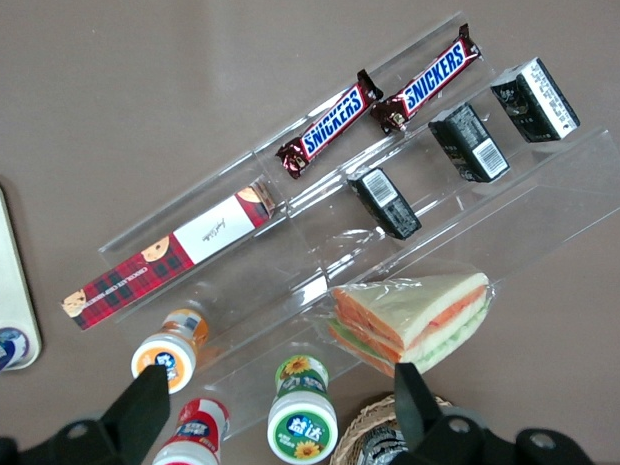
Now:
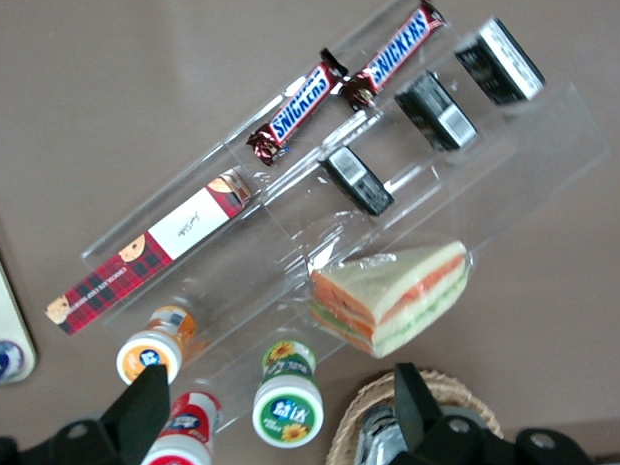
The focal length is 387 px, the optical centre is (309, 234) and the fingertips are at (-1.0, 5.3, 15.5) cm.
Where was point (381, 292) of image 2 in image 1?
[410, 318]
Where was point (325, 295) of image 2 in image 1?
[349, 315]
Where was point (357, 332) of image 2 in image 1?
[382, 355]
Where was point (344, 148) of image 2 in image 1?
[378, 170]
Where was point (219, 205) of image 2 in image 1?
[246, 214]
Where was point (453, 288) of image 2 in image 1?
[474, 318]
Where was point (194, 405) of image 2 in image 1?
[204, 412]
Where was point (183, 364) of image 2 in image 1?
[196, 369]
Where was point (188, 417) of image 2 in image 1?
[198, 424]
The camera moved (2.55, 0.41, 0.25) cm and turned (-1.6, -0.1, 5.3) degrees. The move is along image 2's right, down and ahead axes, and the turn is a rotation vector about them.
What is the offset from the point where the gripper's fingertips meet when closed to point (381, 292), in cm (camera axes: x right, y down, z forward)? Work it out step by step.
In image 1: (410, 318)
Lens distortion: small
Corrected for the turn = (410, 318) rotated by (1.6, 0.1, -5.3) degrees = (417, 297)
Parallax in x = 417 - 381 = 36 px
Pixels from centre = 417 - 309 = 108 px
Depth = (focal length * move right - pixels from centre * move ahead) / parallax = (387 * 2.55 - 108 * 0.25) / 36 = (986.85 - 27) / 36 = 959.85 / 36 = 26.7 cm
Right of the camera = (x - centre x) * depth / focal length = (381 - 309) * 26.7 / 387 = 5.0 cm
Down from the camera = (y - centre y) * depth / focal length = (292 - 234) * 26.7 / 387 = 4.0 cm
From the fingertips = (right, down, depth) - fingertips = (5.0, 4.0, 26.7) - (-1.0, 5.3, 15.5) = (6.0, -1.3, 11.2) cm
Between the fingers? no
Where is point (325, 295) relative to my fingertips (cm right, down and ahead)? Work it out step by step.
In image 1: (349, 315)
Lens distortion: small
Corrected for the turn = (349, 315) rotated by (1.6, 0.1, -5.3) degrees = (356, 300)
Parallax in x = 356 - 325 = 31 px
Pixels from centre = 356 - 309 = 47 px
Depth = (focal length * move right - pixels from centre * move ahead) / parallax = (387 * 2.55 - 47 * 0.25) / 31 = (986.85 - 11.75) / 31 = 975.1 / 31 = 31.5 cm
Right of the camera = (x - centre x) * depth / focal length = (325 - 309) * 31.5 / 387 = 1.3 cm
Down from the camera = (y - centre y) * depth / focal length = (295 - 234) * 31.5 / 387 = 5.0 cm
From the fingertips = (right, down, depth) - fingertips = (1.3, 5.0, 31.5) - (-1.0, 5.3, 15.5) = (2.3, -0.3, 16.0) cm
Between the fingers? no
